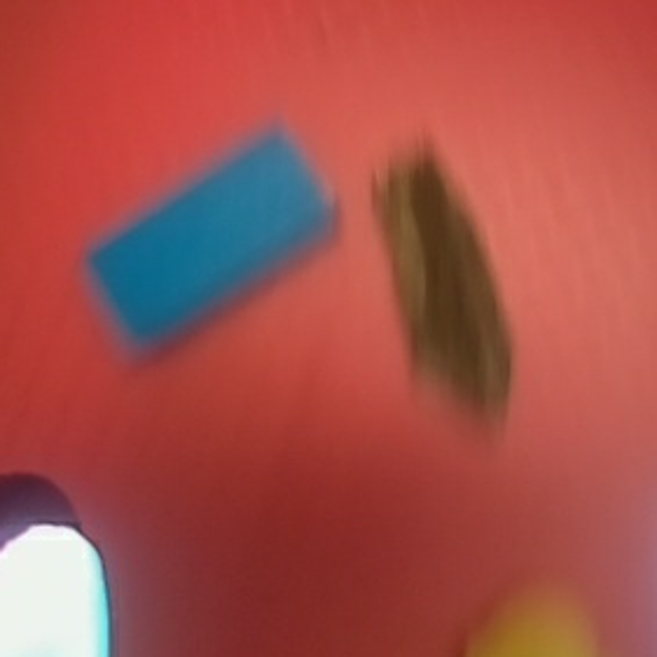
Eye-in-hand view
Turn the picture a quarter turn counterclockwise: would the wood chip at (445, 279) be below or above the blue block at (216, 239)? Above
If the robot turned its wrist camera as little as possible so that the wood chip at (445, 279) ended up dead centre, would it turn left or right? Right
